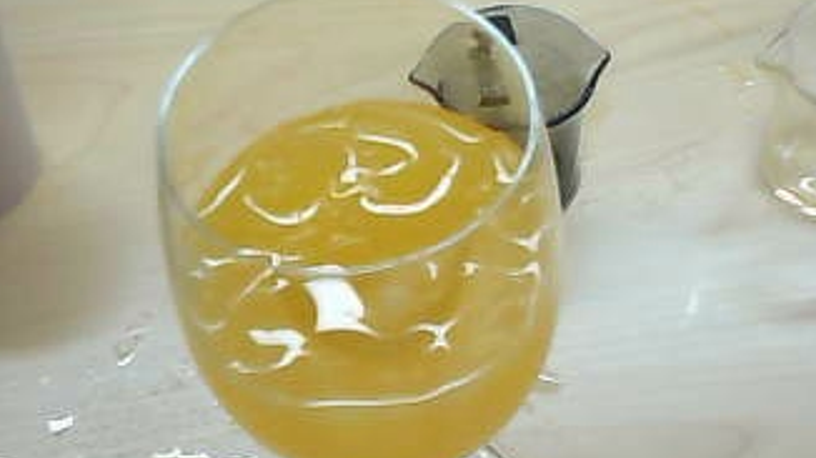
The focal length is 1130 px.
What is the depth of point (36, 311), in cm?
40.1
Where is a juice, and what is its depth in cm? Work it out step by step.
Location: (369, 341)
Endpoints: (178, 290), (554, 290)
Span in the image = 554 - 178 = 376 px
Actual span ≈ 7.3 cm
Depth = focal length · actual span / span in the image = 1130 · 7.3 / 376 = 21.9 cm
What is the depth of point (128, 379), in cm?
38.5
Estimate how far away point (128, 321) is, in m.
0.40
